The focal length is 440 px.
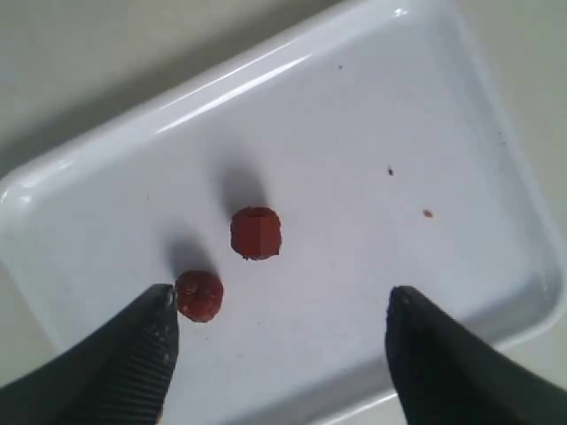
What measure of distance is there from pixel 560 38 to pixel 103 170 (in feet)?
0.784

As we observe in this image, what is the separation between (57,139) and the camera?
0.740 feet

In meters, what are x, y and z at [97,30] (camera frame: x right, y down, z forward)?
(-0.091, -0.081, 0.218)

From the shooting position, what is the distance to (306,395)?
9.61 inches

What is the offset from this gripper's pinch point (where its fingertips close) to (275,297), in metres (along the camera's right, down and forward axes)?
(-0.003, 0.023, 0.116)

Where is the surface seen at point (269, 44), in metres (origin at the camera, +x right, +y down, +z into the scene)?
(-0.006, -0.072, 0.210)

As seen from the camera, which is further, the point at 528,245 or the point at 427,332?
the point at 528,245

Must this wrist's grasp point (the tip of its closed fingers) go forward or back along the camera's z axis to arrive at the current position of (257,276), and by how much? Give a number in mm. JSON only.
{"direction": "forward", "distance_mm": 114}

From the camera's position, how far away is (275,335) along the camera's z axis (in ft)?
0.784

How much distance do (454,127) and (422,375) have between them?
15.7 centimetres

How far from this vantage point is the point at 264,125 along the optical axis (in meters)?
0.223

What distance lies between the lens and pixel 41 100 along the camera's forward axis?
22.3 centimetres

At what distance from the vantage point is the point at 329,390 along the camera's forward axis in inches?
9.58

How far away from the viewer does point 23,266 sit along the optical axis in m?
0.234

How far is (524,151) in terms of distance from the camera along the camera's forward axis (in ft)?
0.738

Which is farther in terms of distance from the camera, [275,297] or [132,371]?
[275,297]

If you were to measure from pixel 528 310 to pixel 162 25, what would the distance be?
0.789 ft

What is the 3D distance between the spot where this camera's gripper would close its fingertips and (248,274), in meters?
0.116

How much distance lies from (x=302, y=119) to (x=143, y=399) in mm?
158

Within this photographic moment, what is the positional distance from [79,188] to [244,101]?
97mm

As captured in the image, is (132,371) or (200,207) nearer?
(132,371)

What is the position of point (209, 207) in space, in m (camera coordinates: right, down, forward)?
(-0.038, 0.007, 0.229)

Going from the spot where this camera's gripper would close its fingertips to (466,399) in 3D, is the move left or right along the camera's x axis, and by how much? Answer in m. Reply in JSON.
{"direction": "right", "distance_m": 0.032}

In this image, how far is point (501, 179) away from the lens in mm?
225

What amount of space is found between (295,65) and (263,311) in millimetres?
130
